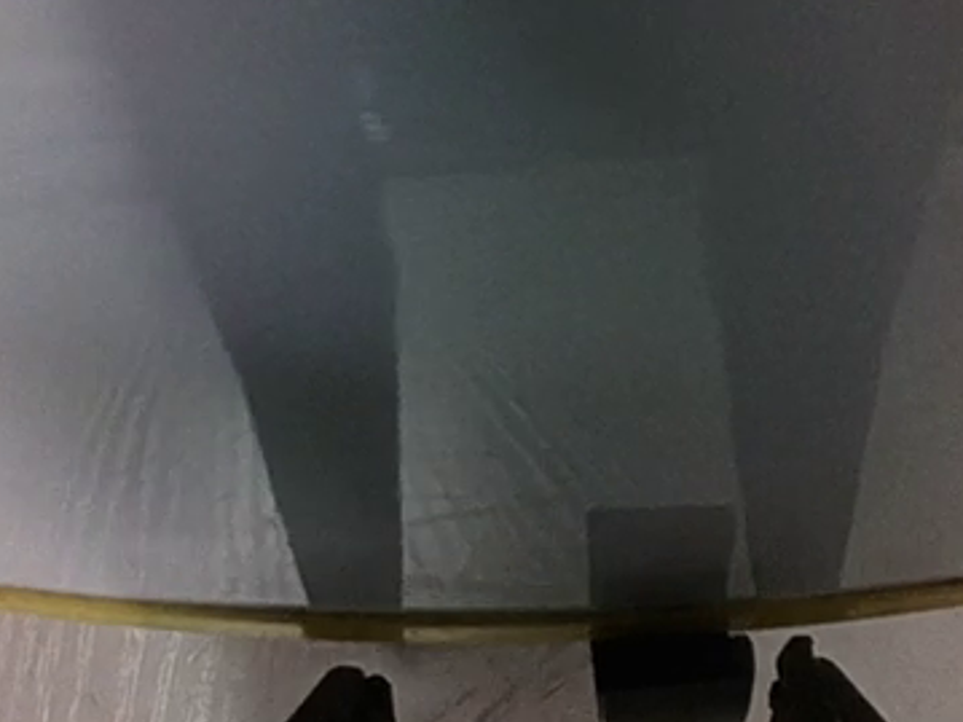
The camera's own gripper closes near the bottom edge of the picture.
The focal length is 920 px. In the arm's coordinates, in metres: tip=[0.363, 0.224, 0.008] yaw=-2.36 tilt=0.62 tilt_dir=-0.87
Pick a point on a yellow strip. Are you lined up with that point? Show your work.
Yellow strip: pixel (760, 613)
Spot straight below the gripper: (595, 709)
Offset right in the picture ≈ 0.021 m
Offset up in the picture ≈ 0.007 m
Picture right, in the arm's axes = (cos(yaw), sin(yaw)) = (cos(-2.36), sin(-2.36)) = (-0.710, -0.704)
Picture up, in the arm's axes = (-sin(yaw), cos(yaw)) = (0.704, -0.710)
Move = offset right · picture right + offset up · picture up = 0.021 · (-0.710, -0.704) + 0.007 · (0.704, -0.710) = (-0.010, -0.020) m
Target = tip + move = (0.363, 0.224) + (-0.010, -0.020) = (0.353, 0.204) m
Distance to move = √((-0.010)² + (-0.020)²) = 0.022 m
Lined up (within 0.02 m)? 0.022 ≥ 0.02, so no
